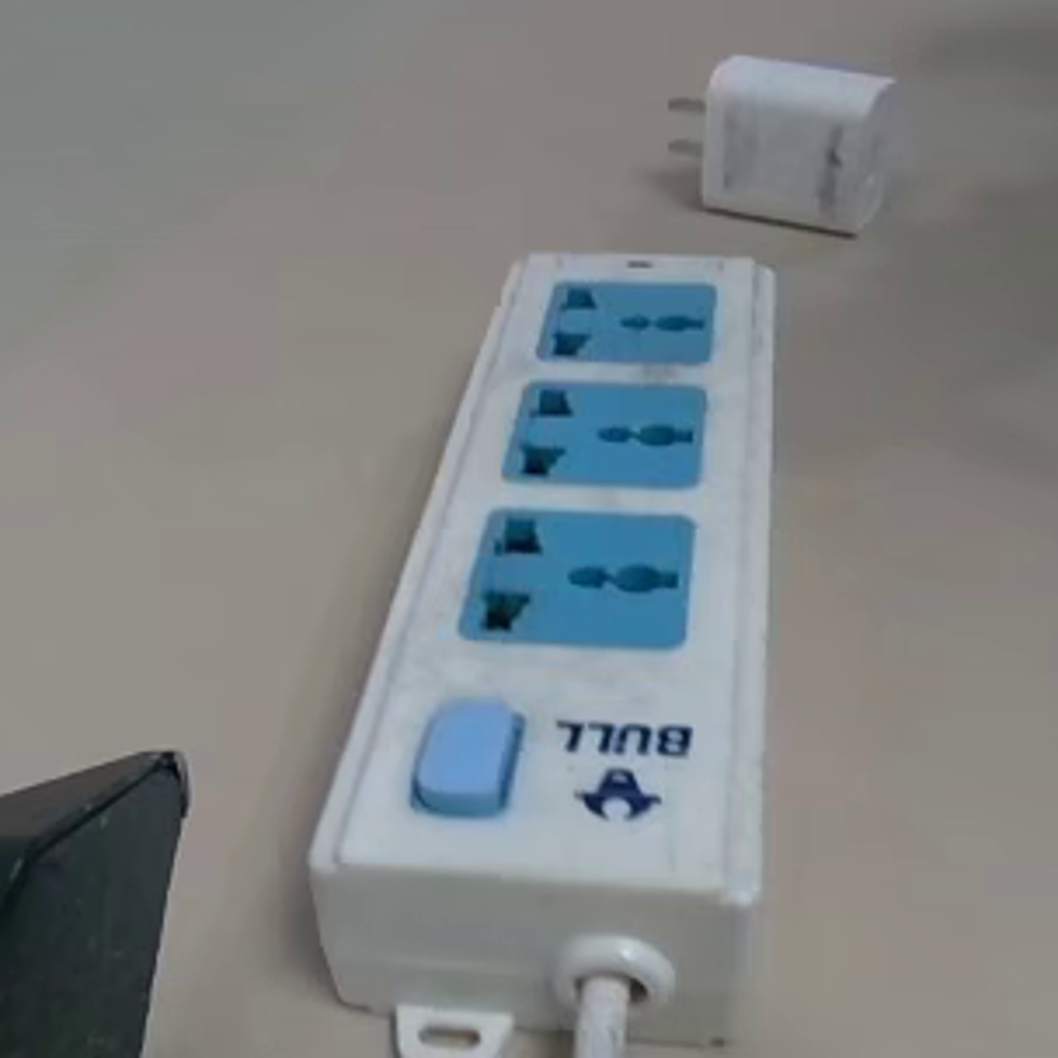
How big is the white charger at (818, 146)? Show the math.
Real size: about 4.6 cm
Opposite edges: (704, 126), (889, 159)
Apparent size = sqrt((889 - 704)^2 + (159 - 126)^2) = 188 px
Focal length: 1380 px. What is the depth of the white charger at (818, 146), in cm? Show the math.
Distance from the camera = focal length * real size / apparent size = 1380 * 4.6 / 188 = 33.8 cm
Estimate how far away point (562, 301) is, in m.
0.253
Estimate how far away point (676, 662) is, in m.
0.185
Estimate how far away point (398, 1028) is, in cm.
18.2
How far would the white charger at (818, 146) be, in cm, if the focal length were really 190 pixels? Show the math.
Distance from the camera = focal length * real size / apparent size = 190 * 4.6 / 188 = 4.6 cm
